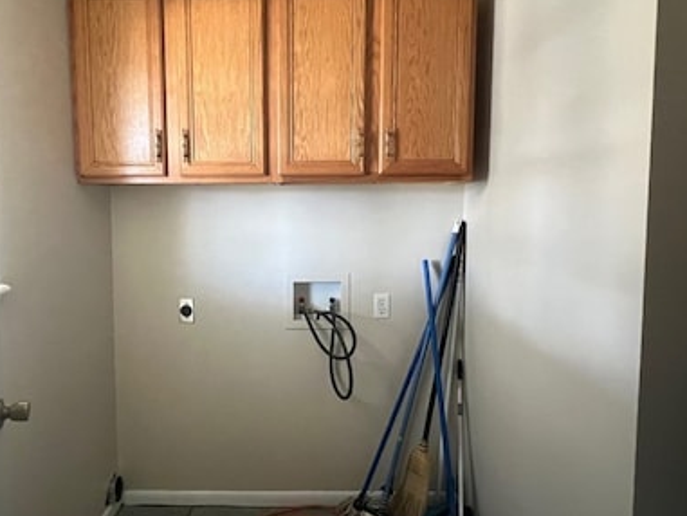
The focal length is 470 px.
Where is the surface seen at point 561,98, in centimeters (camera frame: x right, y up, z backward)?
(60, 45, -139)

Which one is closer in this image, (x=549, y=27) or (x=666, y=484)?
(x=666, y=484)

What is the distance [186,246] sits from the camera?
2.21 meters

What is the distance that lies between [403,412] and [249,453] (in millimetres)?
778

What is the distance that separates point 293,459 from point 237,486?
31 centimetres

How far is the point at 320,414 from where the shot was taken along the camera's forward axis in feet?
7.65

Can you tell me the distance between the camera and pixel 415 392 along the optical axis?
2.34 meters

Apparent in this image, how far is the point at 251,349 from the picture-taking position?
7.47 feet

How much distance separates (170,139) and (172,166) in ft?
0.36

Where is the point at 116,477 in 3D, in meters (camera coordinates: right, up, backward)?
(-1.11, -1.06, -2.20)

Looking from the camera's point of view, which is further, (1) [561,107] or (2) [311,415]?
(2) [311,415]

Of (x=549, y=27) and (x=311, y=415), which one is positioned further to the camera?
(x=311, y=415)

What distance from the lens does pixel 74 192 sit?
1794 mm

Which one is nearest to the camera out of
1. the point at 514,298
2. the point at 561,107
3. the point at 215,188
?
the point at 561,107

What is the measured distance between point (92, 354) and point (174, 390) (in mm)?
456

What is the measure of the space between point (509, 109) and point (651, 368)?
40.0 inches

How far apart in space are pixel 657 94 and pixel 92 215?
1989 millimetres

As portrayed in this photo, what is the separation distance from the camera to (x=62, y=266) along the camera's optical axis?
5.52ft

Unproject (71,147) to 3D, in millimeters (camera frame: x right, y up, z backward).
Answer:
(-1105, 449, -1772)

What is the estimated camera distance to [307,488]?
235cm

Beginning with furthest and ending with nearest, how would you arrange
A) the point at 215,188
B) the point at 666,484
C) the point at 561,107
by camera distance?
1. the point at 215,188
2. the point at 561,107
3. the point at 666,484

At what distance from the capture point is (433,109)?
1917 millimetres

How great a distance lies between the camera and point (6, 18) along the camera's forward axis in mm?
1325
